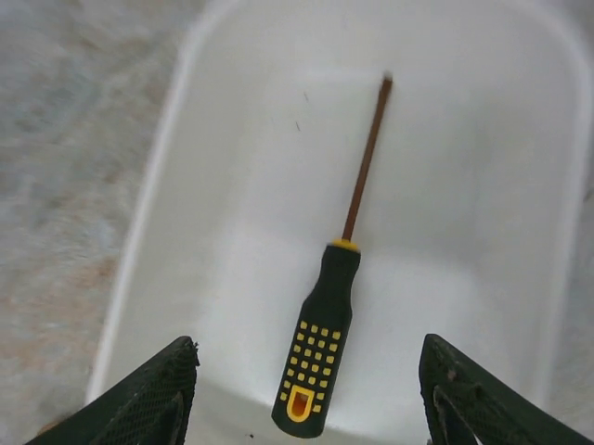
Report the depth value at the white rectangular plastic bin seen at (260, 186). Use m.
I'd estimate 0.213 m.

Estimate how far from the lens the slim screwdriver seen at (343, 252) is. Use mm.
Maybe 179 mm.

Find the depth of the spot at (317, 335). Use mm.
Approximately 168 mm.

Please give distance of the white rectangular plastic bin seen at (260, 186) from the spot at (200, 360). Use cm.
Roughly 10.5 cm.

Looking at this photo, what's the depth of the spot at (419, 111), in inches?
7.8 in or so.

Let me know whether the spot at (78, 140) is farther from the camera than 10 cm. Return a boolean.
true

